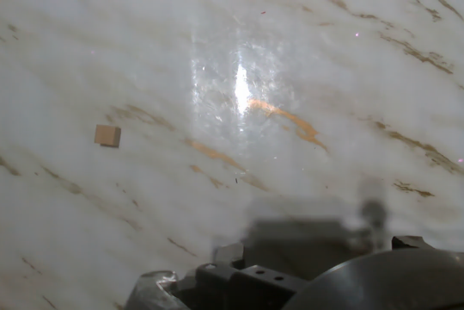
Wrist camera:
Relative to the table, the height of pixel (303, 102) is 0.0 cm.
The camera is 42.6 cm above the table.
